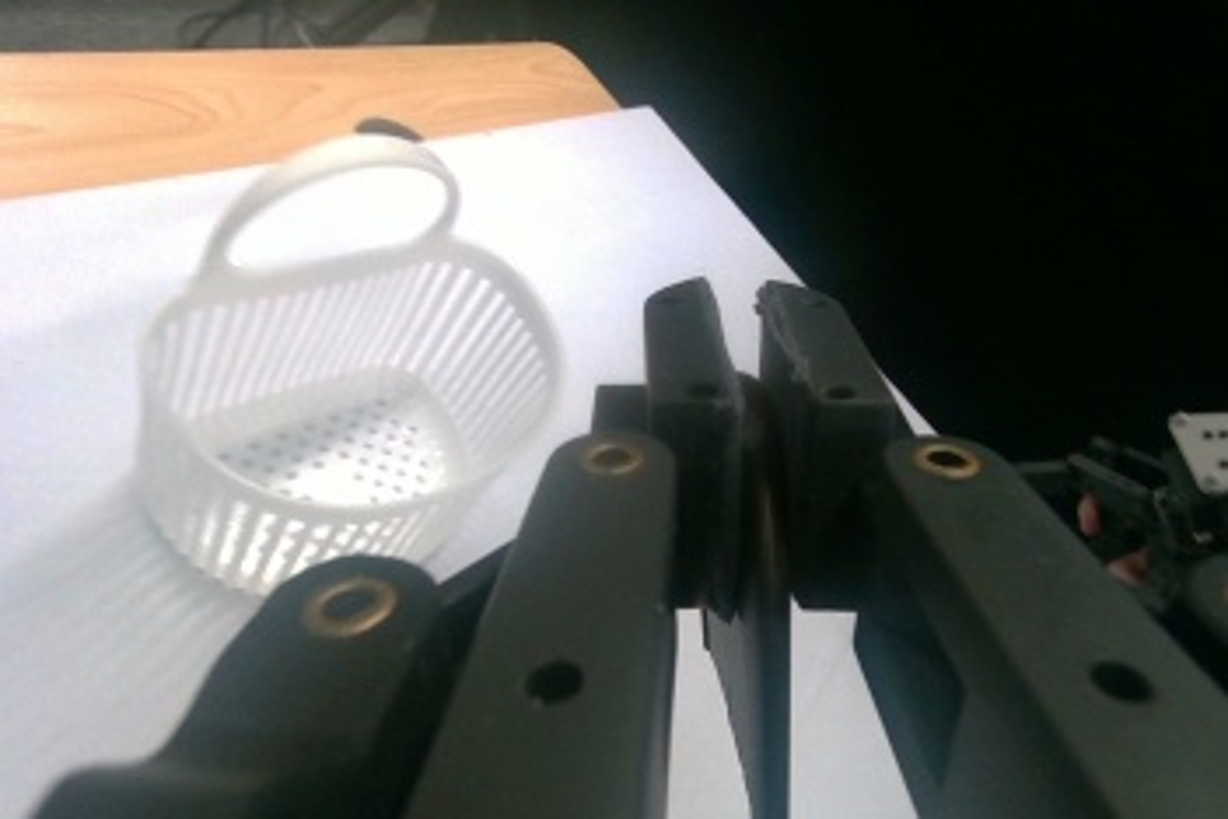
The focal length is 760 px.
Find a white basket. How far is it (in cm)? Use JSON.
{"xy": [355, 376], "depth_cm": 33.2}
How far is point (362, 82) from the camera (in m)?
0.49
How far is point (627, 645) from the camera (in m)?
0.06
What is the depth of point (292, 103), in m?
0.44
